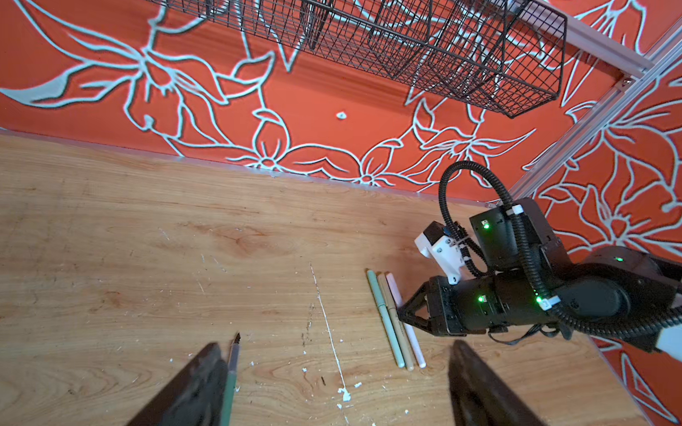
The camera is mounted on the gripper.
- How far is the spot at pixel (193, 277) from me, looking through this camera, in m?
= 0.373
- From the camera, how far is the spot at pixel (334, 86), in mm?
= 486
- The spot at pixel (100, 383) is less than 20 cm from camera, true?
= no
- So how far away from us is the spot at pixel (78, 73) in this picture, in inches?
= 15.3
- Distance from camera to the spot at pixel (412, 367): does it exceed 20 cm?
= yes
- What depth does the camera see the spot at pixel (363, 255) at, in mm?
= 509
